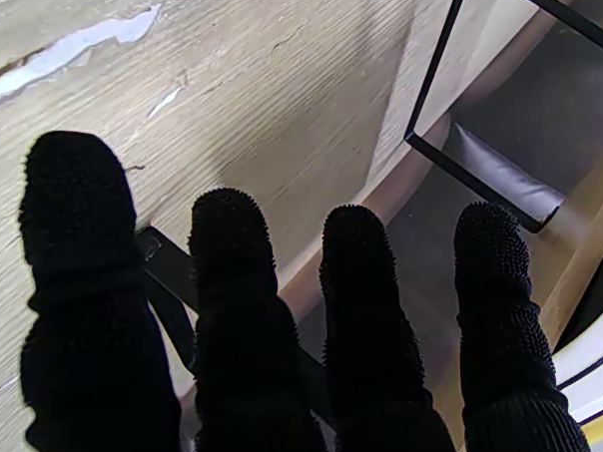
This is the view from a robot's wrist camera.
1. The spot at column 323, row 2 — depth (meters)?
The spot at column 323, row 2 sits 0.233 meters from the camera.
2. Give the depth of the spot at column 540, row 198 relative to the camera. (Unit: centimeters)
From where the picture was taken, the spot at column 540, row 198 is about 53.0 centimeters away.
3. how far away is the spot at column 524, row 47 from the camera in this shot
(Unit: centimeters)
The spot at column 524, row 47 is at a depth of 62.6 centimeters.
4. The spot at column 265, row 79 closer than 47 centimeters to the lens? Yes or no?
yes
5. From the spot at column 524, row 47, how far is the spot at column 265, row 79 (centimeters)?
The spot at column 524, row 47 and the spot at column 265, row 79 are 50.8 centimeters apart.
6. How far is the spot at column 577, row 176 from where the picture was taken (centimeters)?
The spot at column 577, row 176 has a depth from the camera of 54.0 centimeters.
